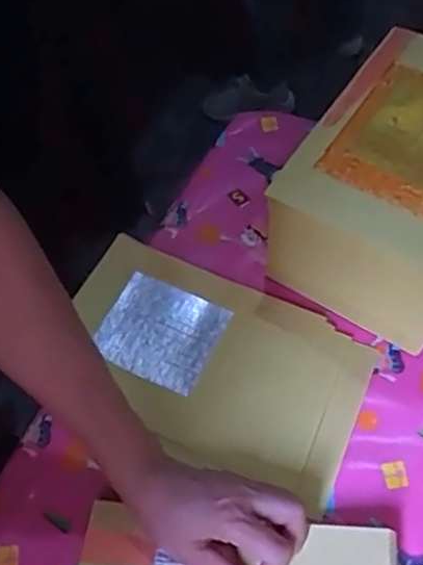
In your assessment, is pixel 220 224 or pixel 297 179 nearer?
pixel 297 179

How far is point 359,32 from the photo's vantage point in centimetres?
172.2

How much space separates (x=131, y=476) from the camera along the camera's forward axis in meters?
0.491

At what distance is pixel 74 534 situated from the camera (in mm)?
557

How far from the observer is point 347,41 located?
175.3cm

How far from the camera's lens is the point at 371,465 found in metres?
0.567

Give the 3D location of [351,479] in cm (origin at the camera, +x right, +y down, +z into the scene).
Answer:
(11.6, 16.3, 56.7)

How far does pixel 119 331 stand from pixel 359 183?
25.7 cm

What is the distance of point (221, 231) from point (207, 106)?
120.5 centimetres

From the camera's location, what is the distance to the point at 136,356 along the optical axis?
2.045ft

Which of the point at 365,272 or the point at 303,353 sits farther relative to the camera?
the point at 303,353

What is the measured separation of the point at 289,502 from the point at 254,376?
132 millimetres

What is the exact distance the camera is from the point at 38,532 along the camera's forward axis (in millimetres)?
559

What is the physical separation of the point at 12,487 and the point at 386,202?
0.382 metres

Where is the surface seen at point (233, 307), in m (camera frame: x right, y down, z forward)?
(0.020, 0.023, 0.636)

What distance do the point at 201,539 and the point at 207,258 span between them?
27.4 centimetres

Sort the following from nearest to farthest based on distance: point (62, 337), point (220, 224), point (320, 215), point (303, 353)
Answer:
point (62, 337), point (320, 215), point (303, 353), point (220, 224)

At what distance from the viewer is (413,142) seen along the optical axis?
1.830 ft

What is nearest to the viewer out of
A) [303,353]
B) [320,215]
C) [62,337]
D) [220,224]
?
[62,337]

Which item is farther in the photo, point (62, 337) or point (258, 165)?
point (258, 165)

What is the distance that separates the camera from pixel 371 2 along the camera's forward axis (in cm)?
162.3

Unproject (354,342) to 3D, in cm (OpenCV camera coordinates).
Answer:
(12.9, 5.4, 61.1)

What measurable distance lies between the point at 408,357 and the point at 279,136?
290mm
